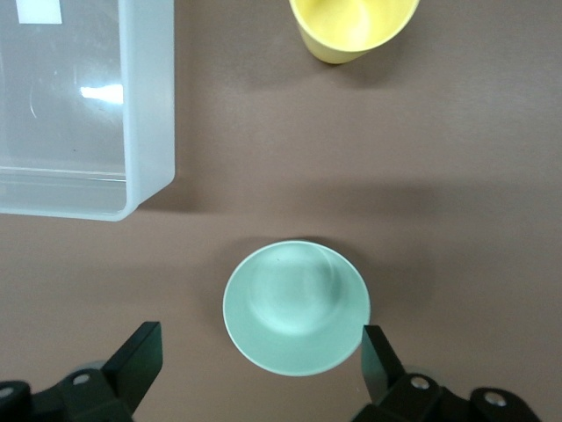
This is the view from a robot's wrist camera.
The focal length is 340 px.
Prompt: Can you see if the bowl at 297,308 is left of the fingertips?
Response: no

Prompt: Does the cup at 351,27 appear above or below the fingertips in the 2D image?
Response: above

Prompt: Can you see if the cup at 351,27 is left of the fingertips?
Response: no

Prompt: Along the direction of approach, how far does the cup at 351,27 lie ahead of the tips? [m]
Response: 0.124 meters

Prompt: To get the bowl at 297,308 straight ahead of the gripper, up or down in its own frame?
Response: down

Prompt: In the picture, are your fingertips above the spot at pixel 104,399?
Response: yes

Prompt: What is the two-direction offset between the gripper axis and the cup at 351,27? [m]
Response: 0.064 meters to the right, 0.201 meters up

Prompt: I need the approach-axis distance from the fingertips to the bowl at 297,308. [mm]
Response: 158 millimeters

